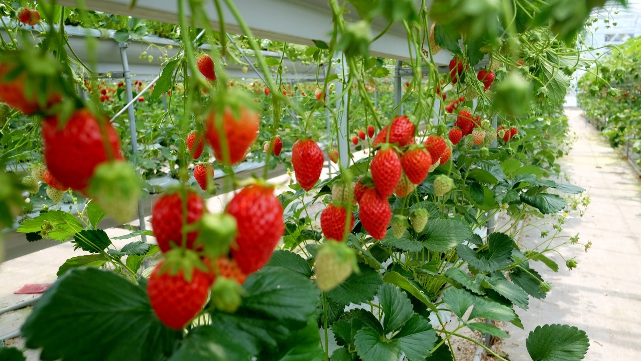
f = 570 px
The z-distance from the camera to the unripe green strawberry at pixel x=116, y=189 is 27.5 centimeters.
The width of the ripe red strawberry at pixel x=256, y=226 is 2.7 centimeters.
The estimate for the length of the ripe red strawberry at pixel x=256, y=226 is 5.1 centimeters.
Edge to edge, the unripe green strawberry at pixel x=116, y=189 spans 2.4 centimeters.
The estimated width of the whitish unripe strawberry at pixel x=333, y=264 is 2.4 centimeters.
